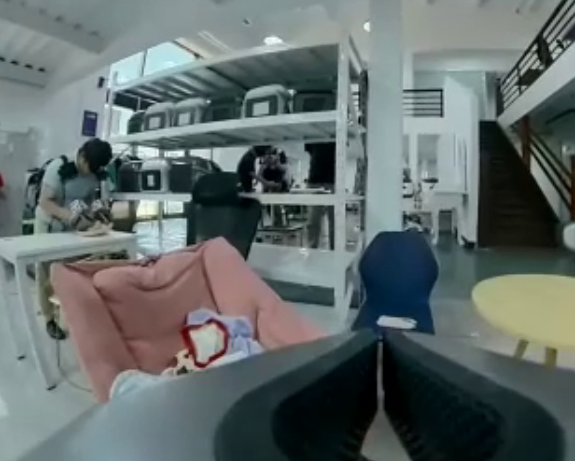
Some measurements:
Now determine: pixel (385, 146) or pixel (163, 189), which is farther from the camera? Pixel (163, 189) is further away.
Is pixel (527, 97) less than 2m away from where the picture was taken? No.
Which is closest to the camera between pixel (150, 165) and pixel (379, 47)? Pixel (379, 47) is nearer.
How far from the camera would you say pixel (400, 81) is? Somewhere near 1.55m.
